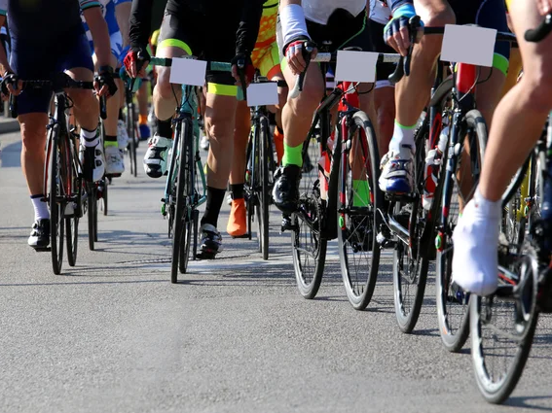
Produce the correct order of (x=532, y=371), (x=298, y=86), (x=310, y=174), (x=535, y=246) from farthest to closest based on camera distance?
(x=310, y=174) → (x=298, y=86) → (x=532, y=371) → (x=535, y=246)

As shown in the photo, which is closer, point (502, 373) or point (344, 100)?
point (502, 373)

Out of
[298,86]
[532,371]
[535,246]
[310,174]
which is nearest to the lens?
[535,246]

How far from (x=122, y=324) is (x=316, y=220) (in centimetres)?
150

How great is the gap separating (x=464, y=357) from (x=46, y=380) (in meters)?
1.65

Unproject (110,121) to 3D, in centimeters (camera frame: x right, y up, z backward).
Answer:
(-145, 74, -2033)

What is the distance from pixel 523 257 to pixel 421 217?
100.0 inches

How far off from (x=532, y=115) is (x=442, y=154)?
2242 millimetres

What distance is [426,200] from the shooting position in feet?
31.8

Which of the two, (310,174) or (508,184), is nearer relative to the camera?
(508,184)

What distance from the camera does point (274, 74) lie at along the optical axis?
55.7 feet

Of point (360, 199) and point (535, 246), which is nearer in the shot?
point (535, 246)

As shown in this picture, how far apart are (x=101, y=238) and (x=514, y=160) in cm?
1139

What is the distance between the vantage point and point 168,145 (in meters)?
14.8

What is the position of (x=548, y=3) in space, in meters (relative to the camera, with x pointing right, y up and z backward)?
(0.79, 0.59, -6.71)

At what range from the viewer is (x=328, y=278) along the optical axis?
13602 mm

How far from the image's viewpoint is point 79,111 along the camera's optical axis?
15841 mm

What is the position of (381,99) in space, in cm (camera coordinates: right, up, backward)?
(63, 65, -1405)

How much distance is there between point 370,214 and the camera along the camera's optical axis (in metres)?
11.2

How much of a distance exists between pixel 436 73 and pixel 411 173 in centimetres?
68

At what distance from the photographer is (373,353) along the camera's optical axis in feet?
31.2

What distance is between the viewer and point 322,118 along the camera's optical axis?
40.1 ft

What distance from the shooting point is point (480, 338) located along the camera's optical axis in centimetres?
806
